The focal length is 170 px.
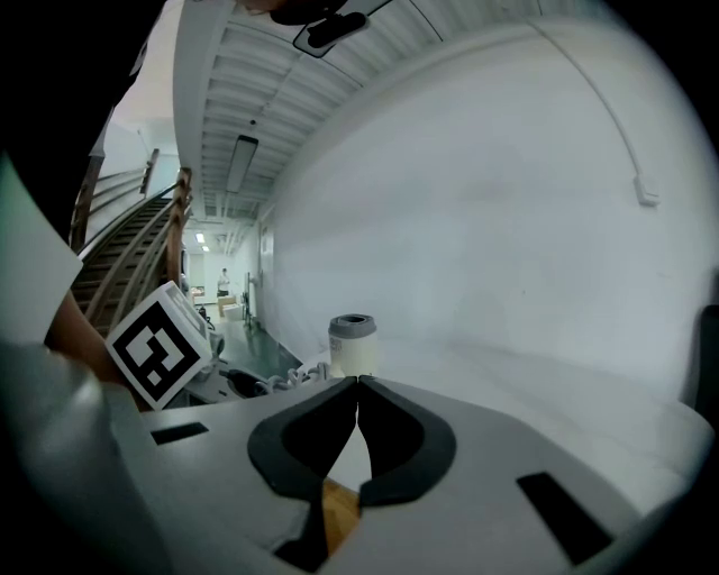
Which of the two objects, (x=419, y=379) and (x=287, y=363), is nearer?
(x=419, y=379)

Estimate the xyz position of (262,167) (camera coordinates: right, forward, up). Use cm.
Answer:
(-164.5, 226.2, 203.9)

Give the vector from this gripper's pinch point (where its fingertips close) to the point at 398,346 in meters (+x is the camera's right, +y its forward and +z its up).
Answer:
(0.152, 0.509, -0.167)

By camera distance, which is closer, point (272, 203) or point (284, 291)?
point (284, 291)

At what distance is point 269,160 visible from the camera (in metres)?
2.090

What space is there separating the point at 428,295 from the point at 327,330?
912 mm

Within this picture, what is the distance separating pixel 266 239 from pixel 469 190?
3169 mm

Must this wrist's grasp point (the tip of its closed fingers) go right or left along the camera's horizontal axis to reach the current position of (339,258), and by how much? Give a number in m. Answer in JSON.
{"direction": "left", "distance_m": 0.139}

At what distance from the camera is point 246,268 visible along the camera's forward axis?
13.809 ft

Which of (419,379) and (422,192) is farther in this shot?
(422,192)

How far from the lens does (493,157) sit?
0.470 m

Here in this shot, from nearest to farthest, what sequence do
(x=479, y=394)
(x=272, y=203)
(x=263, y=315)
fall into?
(x=479, y=394), (x=272, y=203), (x=263, y=315)

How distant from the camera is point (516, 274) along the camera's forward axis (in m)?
0.467

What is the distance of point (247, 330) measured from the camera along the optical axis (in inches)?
127.63

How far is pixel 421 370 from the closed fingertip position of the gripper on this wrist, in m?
0.430

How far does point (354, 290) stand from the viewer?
3.611 feet

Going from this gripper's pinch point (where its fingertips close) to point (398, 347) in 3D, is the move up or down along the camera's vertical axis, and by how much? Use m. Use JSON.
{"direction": "down", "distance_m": 0.167}

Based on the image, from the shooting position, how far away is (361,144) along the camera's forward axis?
1024 millimetres

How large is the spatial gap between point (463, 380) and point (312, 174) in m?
2.015

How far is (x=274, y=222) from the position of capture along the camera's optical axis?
2.481 m

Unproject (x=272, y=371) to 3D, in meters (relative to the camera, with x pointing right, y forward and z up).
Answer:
(-1.064, 1.808, -1.004)

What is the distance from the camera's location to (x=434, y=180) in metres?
0.676

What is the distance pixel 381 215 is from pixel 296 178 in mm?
1686

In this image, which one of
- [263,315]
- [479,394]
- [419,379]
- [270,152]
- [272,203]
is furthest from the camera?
[263,315]

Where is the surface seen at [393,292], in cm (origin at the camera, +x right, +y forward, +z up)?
(17.6, 87.1, -2.0)

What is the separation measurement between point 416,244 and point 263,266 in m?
3.100

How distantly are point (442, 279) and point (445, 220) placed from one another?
25.4cm
